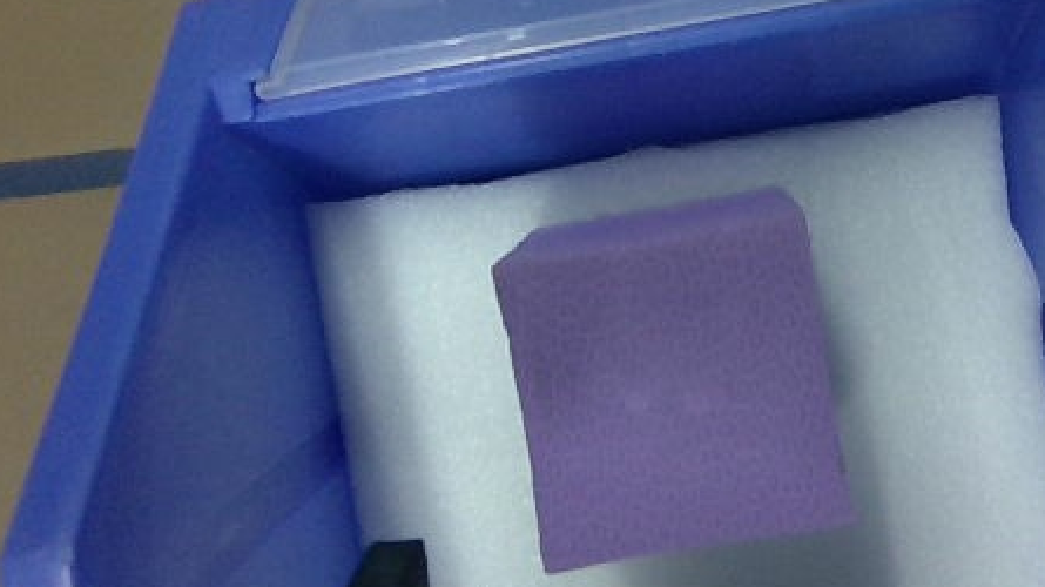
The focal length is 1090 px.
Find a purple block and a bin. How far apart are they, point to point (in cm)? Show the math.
Purple block: at (665, 329), depth ≈ 20.9 cm
Bin: at (184, 536), depth ≈ 18.9 cm
Offset in the image plane ≈ 9.0 cm
Depth offset = 20.9 - 18.9 = 2.0 cm
Total distance = √(offset in the image plane² + depth offset²) = √(9.0² + 2.0²) = 9.2 cm
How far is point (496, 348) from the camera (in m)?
0.260
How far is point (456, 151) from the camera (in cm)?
25.4
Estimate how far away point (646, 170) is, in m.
0.262
